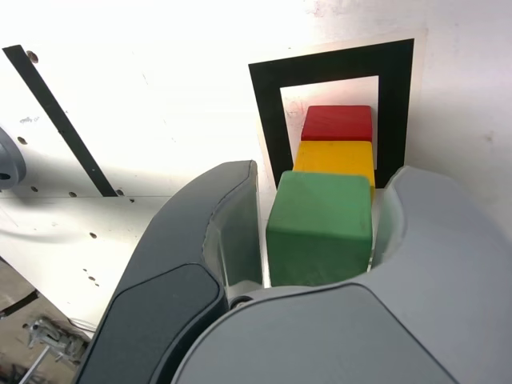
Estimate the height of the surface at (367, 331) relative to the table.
6.7 inches
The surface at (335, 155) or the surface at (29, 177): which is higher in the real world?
The surface at (335, 155)
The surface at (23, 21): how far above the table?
0.0 inches
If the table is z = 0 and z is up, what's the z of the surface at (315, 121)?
0.9 inches
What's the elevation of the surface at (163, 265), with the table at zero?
6.3 inches
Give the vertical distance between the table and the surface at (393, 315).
6.6 inches
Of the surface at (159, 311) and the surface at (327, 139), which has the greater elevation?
The surface at (159, 311)
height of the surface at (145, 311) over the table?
6.8 inches
